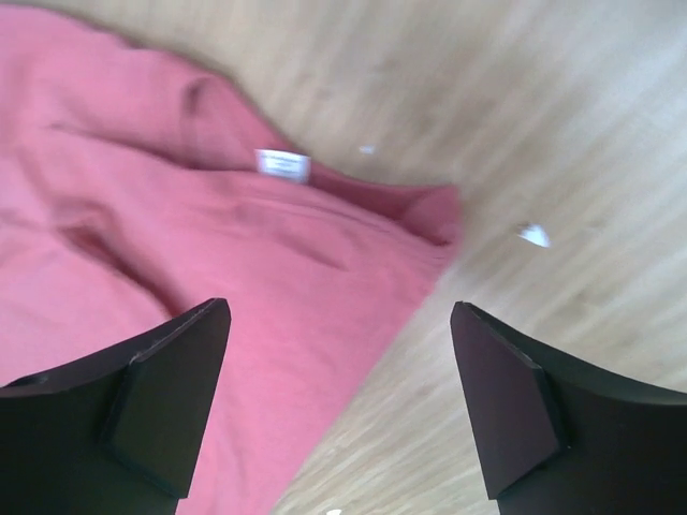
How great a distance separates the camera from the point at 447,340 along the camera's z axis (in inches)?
9.22

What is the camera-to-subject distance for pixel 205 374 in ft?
0.410

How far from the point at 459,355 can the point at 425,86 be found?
0.122 meters

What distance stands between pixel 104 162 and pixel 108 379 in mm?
268

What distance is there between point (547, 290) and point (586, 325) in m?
0.025

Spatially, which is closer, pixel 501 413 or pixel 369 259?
pixel 501 413

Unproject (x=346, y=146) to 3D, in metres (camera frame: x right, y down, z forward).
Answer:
(0.001, -0.057, 0.217)

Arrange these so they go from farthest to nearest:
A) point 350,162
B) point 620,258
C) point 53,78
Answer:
point 53,78 > point 350,162 > point 620,258

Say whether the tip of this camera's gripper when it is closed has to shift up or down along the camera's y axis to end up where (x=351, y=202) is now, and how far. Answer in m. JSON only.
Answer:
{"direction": "up", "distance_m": 0.047}

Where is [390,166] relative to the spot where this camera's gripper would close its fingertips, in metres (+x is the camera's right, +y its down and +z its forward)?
(0.025, -0.063, 0.061)

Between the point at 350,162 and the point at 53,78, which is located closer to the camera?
the point at 350,162

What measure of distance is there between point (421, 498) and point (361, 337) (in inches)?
5.07

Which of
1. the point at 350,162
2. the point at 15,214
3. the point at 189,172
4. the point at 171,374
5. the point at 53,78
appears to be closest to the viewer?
the point at 171,374

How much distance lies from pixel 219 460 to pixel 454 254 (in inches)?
11.62

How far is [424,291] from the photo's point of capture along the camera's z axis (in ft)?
0.744

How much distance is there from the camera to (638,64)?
157 millimetres

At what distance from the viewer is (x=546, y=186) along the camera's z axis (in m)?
0.185

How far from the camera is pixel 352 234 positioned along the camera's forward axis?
231mm

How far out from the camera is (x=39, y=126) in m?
0.310

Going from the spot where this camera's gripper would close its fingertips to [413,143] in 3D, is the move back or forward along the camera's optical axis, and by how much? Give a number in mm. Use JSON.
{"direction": "forward", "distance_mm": 52}

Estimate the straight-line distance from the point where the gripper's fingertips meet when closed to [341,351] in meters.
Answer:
0.125

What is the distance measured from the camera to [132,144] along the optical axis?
10.94 inches

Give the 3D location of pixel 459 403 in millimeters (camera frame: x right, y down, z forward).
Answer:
(67, 86, 246)

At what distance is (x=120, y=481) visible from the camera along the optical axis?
0.261ft

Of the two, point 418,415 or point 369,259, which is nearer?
point 369,259

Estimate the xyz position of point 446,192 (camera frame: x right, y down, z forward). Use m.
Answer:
(0.048, -0.031, 0.201)
